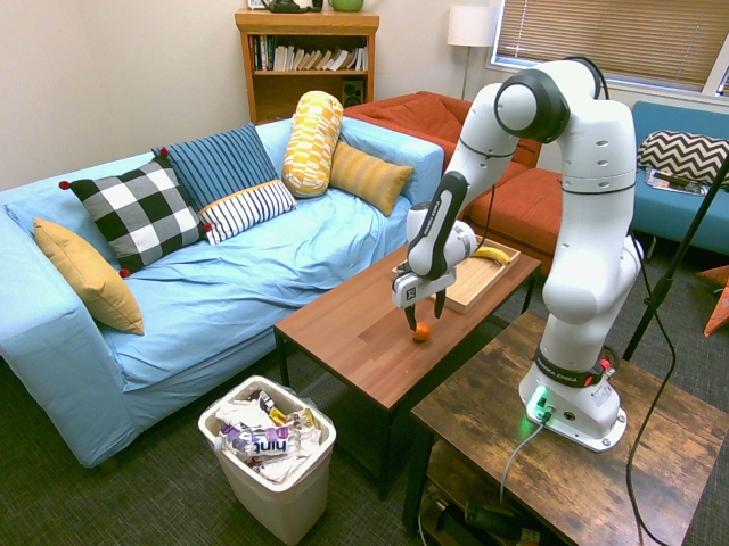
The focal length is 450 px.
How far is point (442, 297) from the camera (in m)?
1.24
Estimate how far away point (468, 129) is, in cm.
84.5
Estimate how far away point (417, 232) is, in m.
1.08
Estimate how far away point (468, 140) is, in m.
0.85
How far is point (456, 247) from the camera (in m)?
1.00
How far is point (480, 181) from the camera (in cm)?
88.2
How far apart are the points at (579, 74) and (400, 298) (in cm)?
61.3
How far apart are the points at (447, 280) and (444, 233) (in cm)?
30.4
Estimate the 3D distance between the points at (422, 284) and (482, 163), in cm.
39.4
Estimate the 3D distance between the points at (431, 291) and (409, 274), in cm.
9.3
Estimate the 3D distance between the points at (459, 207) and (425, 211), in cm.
16.3
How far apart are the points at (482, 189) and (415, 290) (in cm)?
34.9
